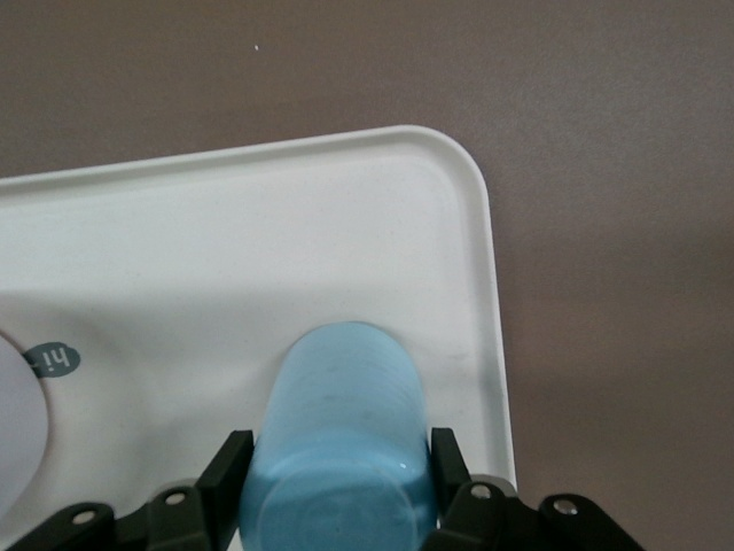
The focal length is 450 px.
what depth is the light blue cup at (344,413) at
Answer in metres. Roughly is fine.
0.13 metres
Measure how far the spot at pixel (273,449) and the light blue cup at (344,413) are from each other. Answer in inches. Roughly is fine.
1 inch
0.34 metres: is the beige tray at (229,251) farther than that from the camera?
nope
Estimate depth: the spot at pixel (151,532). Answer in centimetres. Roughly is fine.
10 centimetres
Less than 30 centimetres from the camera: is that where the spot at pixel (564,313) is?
yep
